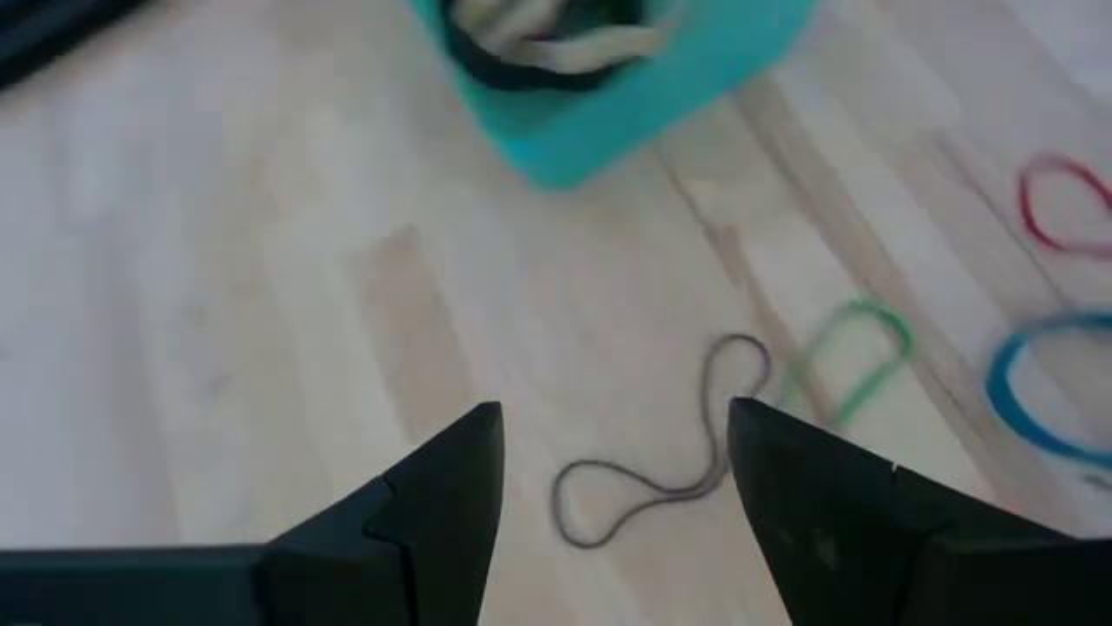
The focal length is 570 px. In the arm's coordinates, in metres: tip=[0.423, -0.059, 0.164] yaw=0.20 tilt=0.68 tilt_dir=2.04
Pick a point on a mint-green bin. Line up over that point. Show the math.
Mint-green bin: pixel (562, 133)
Spot straight below the gripper: (657, 463)
Gap right in the picture ≈ -0.033 m
Gap up in the picture ≈ 0.144 m
Picture right, in the arm's axes = (cos(yaw), sin(yaw)) = (cos(0.20), sin(0.20)) = (0.980, 0.199)
Picture up, in the arm's axes = (-sin(yaw), cos(yaw)) = (-0.199, 0.980)
Move = gap right × picture right + gap up × picture up = -0.033 × (0.980, 0.199) + 0.144 × (-0.199, 0.980) = (-0.061, 0.135) m
Target = tip + move = (0.423, -0.059) + (-0.061, 0.135) = (0.362, 0.076) m
Length of the move = √((-0.061)² + 0.135²) = 0.148 m
Lined up before the move (within 0.02 m)? 0.148 ≥ 0.02, so no
